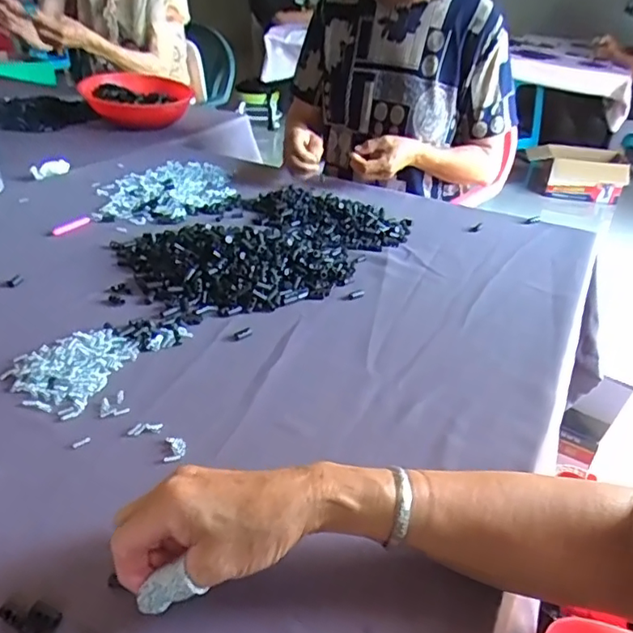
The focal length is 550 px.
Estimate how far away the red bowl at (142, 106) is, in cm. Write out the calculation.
Edge pixels: (76, 87), (190, 104)
Physical span ≈ 26.2 cm
Span in pixels = √((190 − 76)² + (104 − 87)²) = 115 px
Depth = focal length × physical span / span in pixels = 550 × 26.2 / 115 = 125.3 cm
